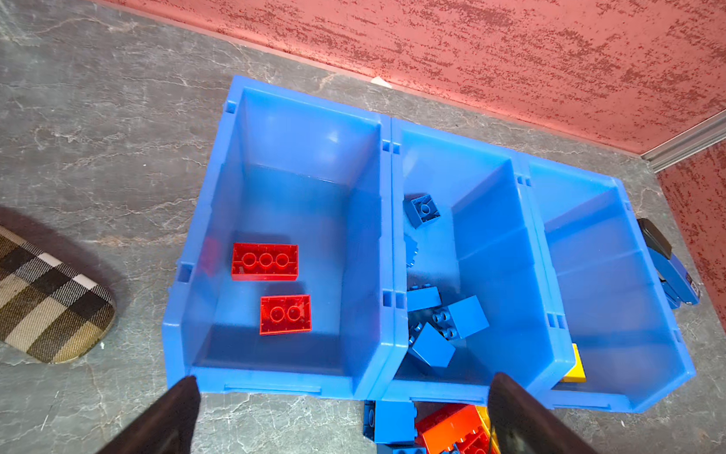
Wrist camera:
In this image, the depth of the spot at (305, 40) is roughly 448 millimetres.
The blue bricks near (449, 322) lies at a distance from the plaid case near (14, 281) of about 379 millimetres.
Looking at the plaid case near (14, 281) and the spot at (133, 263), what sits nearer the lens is the plaid case near (14, 281).
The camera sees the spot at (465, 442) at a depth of 295 millimetres.
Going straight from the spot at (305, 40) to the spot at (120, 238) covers 365 millimetres.
